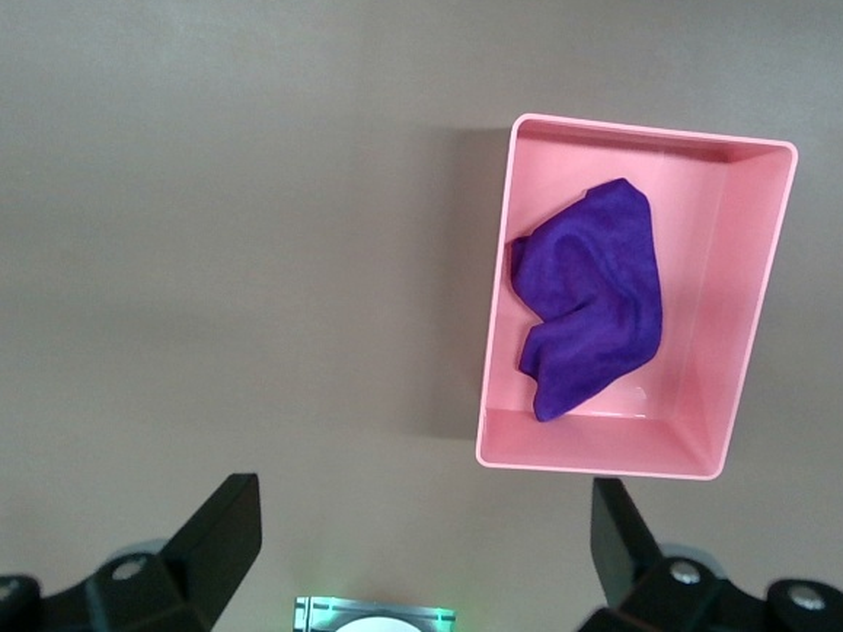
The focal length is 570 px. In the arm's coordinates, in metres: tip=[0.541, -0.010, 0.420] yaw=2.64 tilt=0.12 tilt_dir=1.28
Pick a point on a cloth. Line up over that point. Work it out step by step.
Cloth: at (584, 271)
Spot straight below the gripper: (443, 247)
Error right in the picture ≈ 0.136 m
Error up in the picture ≈ -0.020 m
Picture right, in the arm's axes = (cos(yaw), sin(yaw)) = (cos(2.64), sin(2.64)) = (-0.877, 0.481)
Picture up, in the arm's axes = (-sin(yaw), cos(yaw)) = (-0.481, -0.877)
Move = error right * picture right + error up * picture up = 0.136 * (-0.877, 0.481) + (-0.020) * (-0.481, -0.877) = (-0.110, 0.083) m
New position = tip + move = (0.541, -0.010) + (-0.110, 0.083) = (0.431, 0.073) m
Distance to move = sqrt((-0.110)^2 + 0.083^2) = 0.138 m
Lined up before moving (within 0.02 m)? 0.138 >= 0.02, so no
